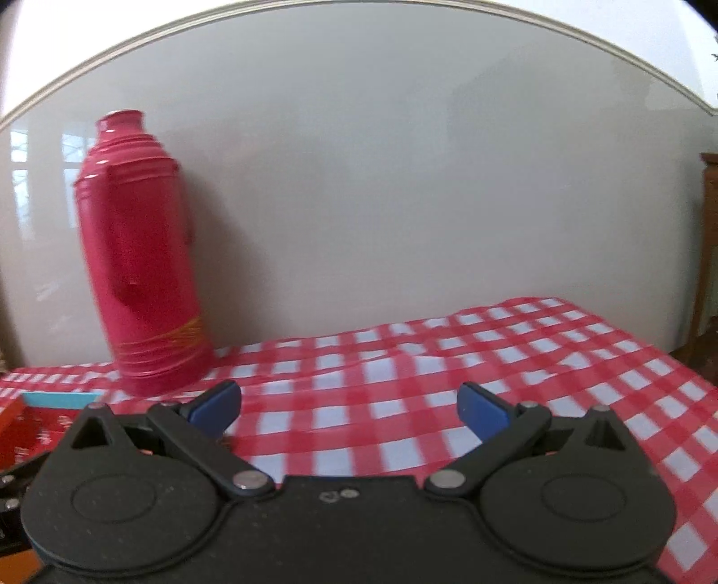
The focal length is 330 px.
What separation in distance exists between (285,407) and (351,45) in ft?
1.672

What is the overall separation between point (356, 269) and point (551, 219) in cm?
36.7

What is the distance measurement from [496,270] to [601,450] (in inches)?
20.27

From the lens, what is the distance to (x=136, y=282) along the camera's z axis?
0.321m

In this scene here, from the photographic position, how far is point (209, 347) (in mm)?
432

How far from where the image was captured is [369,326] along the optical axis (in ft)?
1.737

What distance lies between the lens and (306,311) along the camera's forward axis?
0.515 metres

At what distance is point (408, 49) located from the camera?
40.4 cm

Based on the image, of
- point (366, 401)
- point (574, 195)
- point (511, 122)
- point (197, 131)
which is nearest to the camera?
point (366, 401)

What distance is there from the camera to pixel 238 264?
483mm

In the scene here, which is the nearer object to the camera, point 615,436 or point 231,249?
point 615,436

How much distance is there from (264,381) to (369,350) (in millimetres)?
142

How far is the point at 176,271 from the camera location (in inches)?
14.56

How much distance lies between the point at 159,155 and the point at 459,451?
44.4cm

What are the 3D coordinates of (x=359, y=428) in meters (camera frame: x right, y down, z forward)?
(0.009, 0.114, 0.293)

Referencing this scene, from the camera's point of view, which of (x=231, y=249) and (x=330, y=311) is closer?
(x=231, y=249)

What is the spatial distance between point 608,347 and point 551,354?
0.090m

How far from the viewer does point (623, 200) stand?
1.663 feet

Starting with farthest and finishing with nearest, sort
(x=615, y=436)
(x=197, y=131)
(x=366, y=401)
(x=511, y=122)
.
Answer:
(x=511, y=122)
(x=197, y=131)
(x=366, y=401)
(x=615, y=436)

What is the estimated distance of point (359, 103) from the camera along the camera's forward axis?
0.429 meters

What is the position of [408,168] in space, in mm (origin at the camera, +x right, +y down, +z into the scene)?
(88, -203, 465)

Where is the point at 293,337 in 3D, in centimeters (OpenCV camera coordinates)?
(-8.9, 5.1, 52.3)

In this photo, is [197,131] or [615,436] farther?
[197,131]
